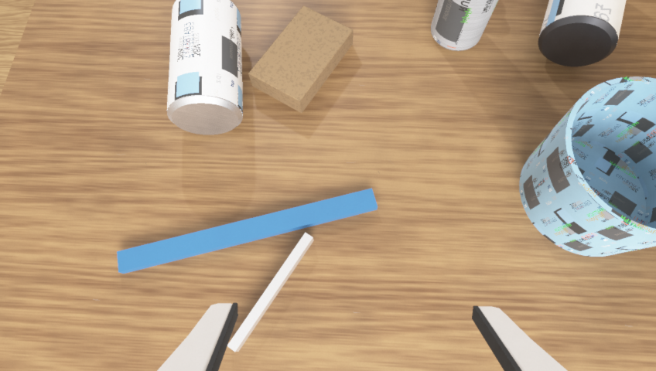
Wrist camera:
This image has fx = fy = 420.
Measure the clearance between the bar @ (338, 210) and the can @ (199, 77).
90 millimeters

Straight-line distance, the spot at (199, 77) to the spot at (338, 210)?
165 millimeters

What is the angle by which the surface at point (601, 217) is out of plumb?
2°

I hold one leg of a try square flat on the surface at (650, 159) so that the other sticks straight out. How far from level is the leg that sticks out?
3°

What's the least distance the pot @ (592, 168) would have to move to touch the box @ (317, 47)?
206 millimeters

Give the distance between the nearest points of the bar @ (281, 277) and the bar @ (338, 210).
7 millimeters

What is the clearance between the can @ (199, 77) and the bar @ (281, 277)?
120 millimeters

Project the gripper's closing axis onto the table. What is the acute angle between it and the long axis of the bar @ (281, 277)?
57°

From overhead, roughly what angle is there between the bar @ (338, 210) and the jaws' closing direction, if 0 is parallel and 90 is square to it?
15°

